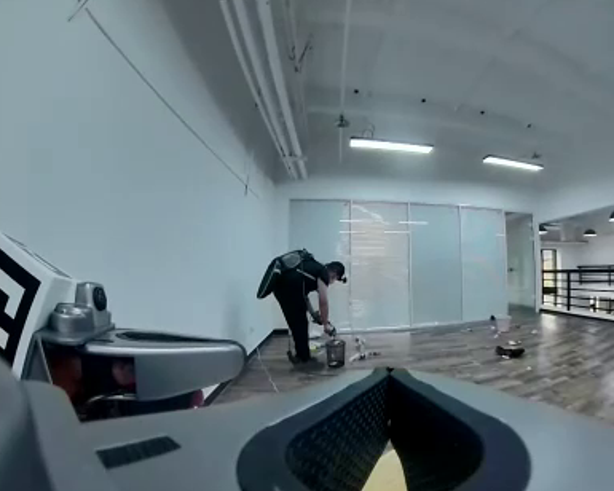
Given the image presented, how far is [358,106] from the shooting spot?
3410mm

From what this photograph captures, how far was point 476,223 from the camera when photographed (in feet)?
12.921

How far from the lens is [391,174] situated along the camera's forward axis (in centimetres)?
415.9

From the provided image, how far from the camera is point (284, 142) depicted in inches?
121.63

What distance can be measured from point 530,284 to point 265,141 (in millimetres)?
5949

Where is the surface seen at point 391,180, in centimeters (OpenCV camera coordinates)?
(149.1, -120.8, 415.5)

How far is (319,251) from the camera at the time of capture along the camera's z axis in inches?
165.54

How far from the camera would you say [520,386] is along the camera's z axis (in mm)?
1371

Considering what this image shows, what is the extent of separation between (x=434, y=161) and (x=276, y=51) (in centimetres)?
362.8

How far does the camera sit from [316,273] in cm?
247.9

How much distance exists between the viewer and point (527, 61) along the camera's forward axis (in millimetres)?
1734

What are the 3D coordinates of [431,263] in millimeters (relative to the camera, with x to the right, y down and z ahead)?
(2233, 335, 3973)

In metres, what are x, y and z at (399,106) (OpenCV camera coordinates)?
(1.307, -2.217, 3.286)

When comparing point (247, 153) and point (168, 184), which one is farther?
point (247, 153)

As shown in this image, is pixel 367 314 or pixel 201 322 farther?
pixel 367 314

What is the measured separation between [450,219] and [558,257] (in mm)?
3262

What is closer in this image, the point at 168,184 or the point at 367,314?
the point at 168,184

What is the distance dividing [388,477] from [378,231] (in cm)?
400.2

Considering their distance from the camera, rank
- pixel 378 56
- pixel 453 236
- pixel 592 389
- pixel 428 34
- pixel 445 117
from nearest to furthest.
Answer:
pixel 592 389 → pixel 428 34 → pixel 378 56 → pixel 445 117 → pixel 453 236

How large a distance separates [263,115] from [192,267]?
167.2cm

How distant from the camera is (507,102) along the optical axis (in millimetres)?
2539

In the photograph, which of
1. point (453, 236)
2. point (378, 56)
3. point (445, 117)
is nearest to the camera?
point (378, 56)

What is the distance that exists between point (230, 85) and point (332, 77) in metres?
1.442
